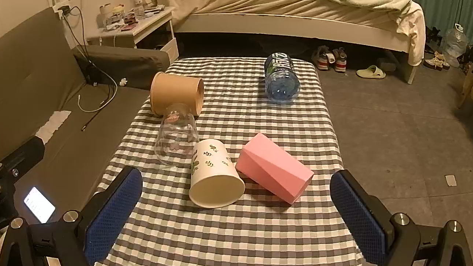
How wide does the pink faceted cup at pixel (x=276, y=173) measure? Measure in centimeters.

5.7 cm, roughly.

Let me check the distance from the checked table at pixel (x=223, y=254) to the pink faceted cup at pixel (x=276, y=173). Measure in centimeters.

The distance is about 12.6 cm.

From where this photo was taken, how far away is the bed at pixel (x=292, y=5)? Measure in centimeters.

Looks like 130.4 cm.

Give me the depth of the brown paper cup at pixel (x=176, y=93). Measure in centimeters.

About 39.8 cm.

